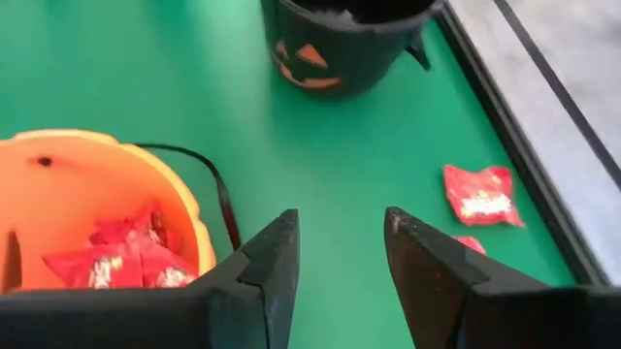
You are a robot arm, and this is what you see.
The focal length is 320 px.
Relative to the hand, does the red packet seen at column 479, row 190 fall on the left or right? right
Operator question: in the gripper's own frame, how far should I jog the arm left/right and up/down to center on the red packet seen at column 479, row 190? right 6.8 inches; down 3.2 inches
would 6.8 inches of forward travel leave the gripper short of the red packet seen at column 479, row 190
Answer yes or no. yes
